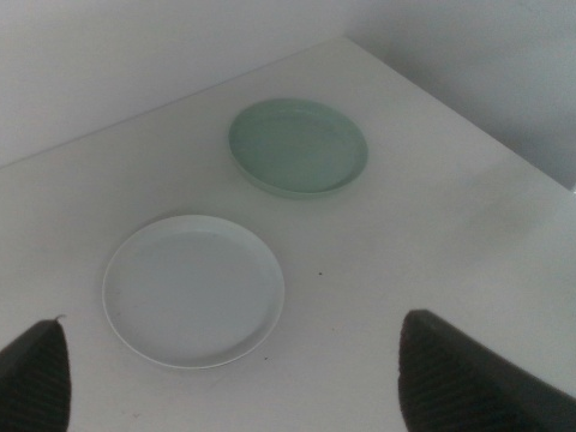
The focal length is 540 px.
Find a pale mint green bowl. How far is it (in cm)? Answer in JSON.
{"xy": [297, 144], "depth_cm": 71.8}
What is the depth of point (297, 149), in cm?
71.3
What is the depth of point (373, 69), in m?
0.83
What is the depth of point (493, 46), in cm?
84.8
